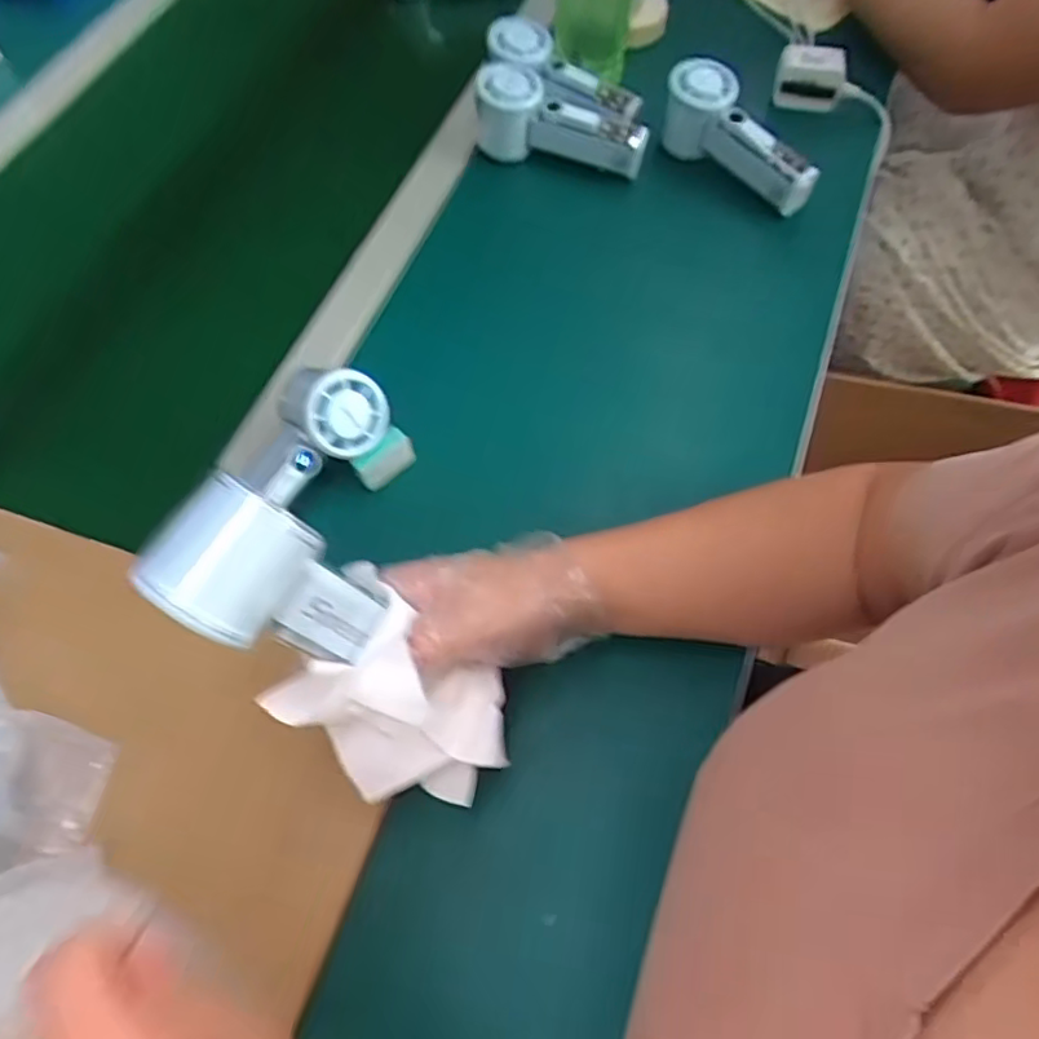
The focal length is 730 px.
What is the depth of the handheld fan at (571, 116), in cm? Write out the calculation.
Edges: (475, 108), (649, 132)
True size ≈ 16.3 cm
Size in the image = √((649 − 475)² + (132 − 108)²) = 176 px
Distance = focal length × true size ÷ size in the image = 730 × 16.3 ÷ 176 = 67.6 cm
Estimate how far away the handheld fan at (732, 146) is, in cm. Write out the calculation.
Edges: (667, 89), (819, 173)
True size ≈ 15.9 cm
Size in the image = √((819 − 667)² + (173 − 89)²) = 174 px
Distance = focal length × true size ÷ size in the image = 730 × 15.9 ÷ 174 = 66.7 cm
